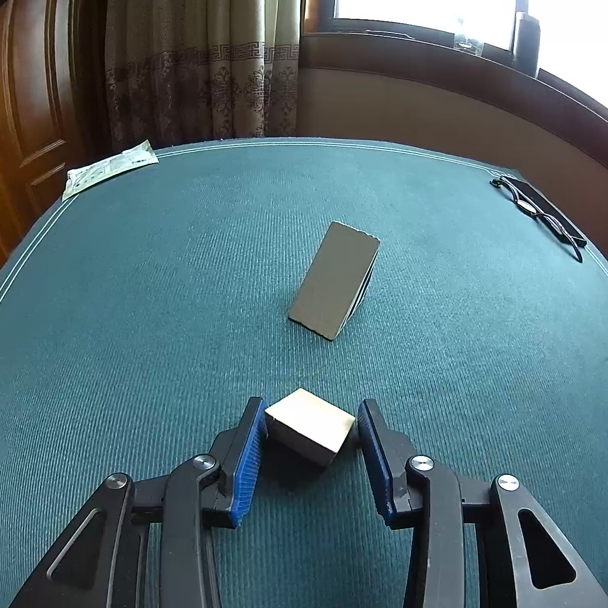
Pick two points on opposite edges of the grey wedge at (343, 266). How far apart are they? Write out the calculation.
Real size ≈ 5.8 cm
Opposite edges: (312, 331), (361, 231)
Apparent size = sqrt((361 - 312)^2 + (331 - 231)^2) = 111 px
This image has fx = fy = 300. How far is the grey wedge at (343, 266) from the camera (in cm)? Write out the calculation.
Depth = focal length * real size / apparent size = 300 * 5.8 / 111 = 15.7 cm
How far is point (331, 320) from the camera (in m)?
0.150
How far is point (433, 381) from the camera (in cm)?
14.2
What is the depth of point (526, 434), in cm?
12.2
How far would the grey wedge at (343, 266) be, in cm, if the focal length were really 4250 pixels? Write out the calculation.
Depth = focal length * real size / apparent size = 4250 * 5.8 / 111 = 222.1 cm
